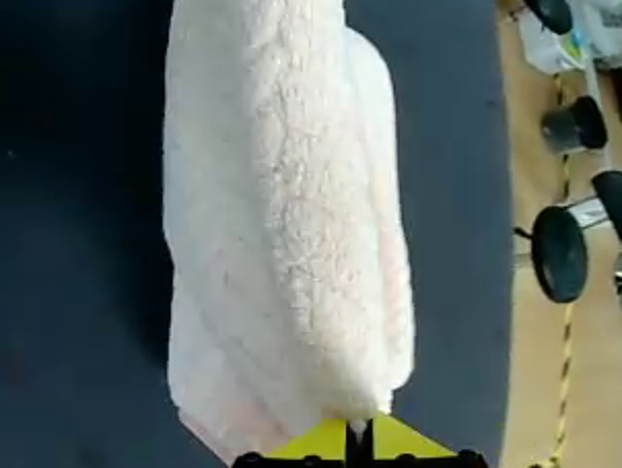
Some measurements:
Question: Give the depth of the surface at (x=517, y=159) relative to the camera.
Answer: Close to 1657 mm.

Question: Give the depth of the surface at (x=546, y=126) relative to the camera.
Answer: Close to 1770 mm.

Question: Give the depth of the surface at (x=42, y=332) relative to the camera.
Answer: Close to 248 mm.

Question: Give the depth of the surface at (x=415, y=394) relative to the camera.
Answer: Close to 366 mm.

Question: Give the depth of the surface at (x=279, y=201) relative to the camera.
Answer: Close to 118 mm.

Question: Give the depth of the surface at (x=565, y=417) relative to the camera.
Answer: Close to 1592 mm.

